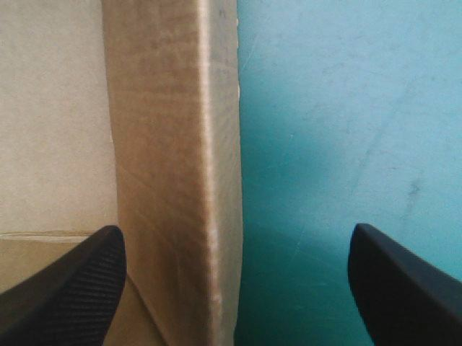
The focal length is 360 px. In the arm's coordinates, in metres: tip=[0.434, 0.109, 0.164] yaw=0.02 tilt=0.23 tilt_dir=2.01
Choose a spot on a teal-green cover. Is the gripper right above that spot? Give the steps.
Teal-green cover: pixel (351, 83)
Spot straight below the gripper: (245, 192)
Offset right in the image ~ 0.054 m
Offset up in the image ~ 0.061 m
Image right, in the arm's axes = (cos(yaw), sin(yaw)) = (cos(0.02), sin(0.02)) = (1.000, 0.020)
Image up, in the arm's axes = (-sin(yaw), cos(yaw)) = (-0.020, 1.000)
Move = offset right * image right + offset up * image up = 0.054 * (1.000, 0.020) + 0.061 * (-0.020, 1.000) = (0.053, 0.062) m
Goal = tip + move = (0.434, 0.109) + (0.053, 0.062) = (0.487, 0.171) m
Distance to move = sqrt(0.053**2 + 0.062**2) = 0.082 m
Lined up (within 0.02 m)? 0.082 >= 0.02, so no
